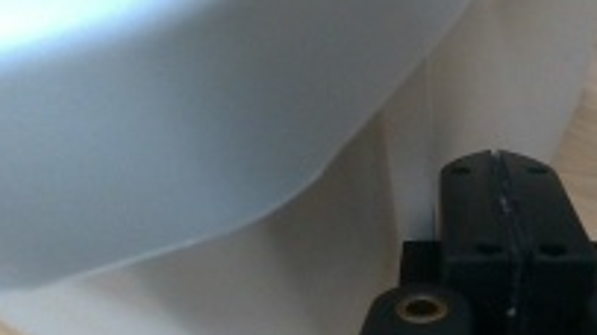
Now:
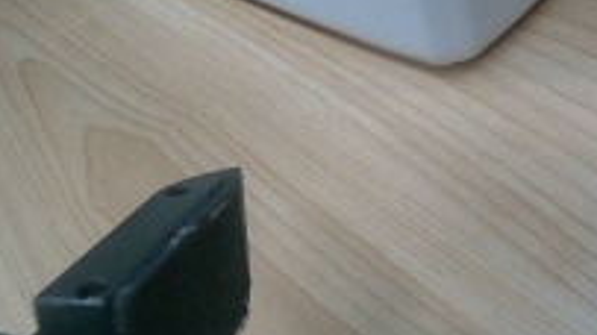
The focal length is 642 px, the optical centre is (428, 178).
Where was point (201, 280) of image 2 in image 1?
on the gripper
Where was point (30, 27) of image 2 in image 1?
out of view
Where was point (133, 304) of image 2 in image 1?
on the gripper
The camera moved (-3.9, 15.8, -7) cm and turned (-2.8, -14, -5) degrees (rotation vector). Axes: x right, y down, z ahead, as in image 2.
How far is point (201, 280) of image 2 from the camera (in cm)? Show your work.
Match in image 1: it moves with the camera, so can't triangulate
Estimated depth ≈ 8.1 cm
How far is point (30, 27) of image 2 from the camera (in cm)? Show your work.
Match in image 1: out of view, so can't triangulate
Estimated depth ≈ 23.7 cm
